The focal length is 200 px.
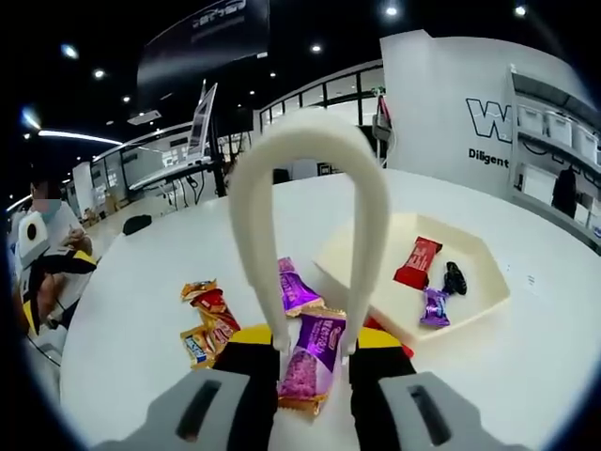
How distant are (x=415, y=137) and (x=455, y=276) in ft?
8.004

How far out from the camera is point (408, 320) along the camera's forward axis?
0.133m

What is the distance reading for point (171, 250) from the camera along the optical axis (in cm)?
27.3

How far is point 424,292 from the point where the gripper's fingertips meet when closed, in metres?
0.093

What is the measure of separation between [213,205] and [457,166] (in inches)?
96.98

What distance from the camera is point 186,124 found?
3901 mm

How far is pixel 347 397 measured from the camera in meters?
0.092

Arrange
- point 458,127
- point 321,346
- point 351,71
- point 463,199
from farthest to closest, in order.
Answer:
point 351,71
point 458,127
point 463,199
point 321,346

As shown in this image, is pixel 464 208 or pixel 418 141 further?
pixel 418 141

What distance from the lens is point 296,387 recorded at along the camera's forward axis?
0.085 m

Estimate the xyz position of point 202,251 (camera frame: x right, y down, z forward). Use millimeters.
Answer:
(-165, 22, 266)

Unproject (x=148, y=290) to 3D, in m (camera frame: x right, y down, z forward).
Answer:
(-0.205, 0.068, 0.180)

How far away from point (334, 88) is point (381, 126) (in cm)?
201.2

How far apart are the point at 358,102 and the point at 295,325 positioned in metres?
3.834

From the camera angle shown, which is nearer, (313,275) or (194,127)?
(313,275)

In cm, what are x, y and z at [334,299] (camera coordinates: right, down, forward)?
(2.1, 5.7, 17.5)

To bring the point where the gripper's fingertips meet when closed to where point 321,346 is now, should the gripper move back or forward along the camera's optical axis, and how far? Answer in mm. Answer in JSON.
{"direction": "back", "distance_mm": 20}

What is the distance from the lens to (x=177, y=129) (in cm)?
383.6

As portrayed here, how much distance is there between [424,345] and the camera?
11.9 cm

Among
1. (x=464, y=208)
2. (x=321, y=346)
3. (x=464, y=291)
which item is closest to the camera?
(x=321, y=346)

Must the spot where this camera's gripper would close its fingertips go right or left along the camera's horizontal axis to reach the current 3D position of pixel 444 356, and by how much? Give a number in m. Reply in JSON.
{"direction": "right", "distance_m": 0.090}

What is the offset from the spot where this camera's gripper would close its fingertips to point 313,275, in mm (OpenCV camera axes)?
(-10, -13, 83)

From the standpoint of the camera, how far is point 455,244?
214mm

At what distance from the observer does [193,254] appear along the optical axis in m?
0.260

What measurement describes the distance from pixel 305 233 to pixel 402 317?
0.197m

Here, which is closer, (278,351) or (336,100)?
(278,351)

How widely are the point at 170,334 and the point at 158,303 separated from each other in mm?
56
